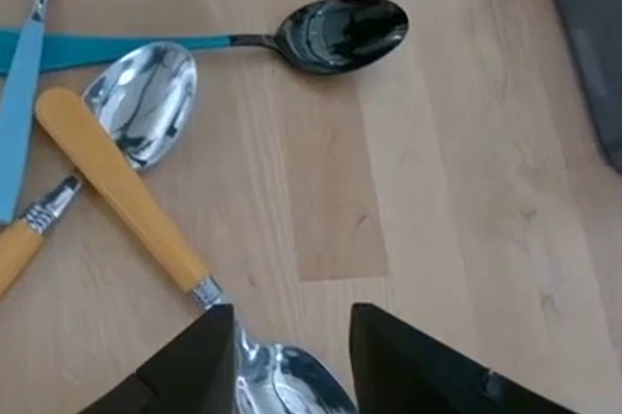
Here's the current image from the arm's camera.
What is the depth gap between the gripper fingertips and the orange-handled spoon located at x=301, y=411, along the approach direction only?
7.3 centimetres
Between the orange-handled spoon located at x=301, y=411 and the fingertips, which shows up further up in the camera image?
the fingertips
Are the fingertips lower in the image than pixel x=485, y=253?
yes
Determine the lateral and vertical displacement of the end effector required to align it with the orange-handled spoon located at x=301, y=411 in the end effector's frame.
right by 1.3 centimetres, down by 8.0 centimetres
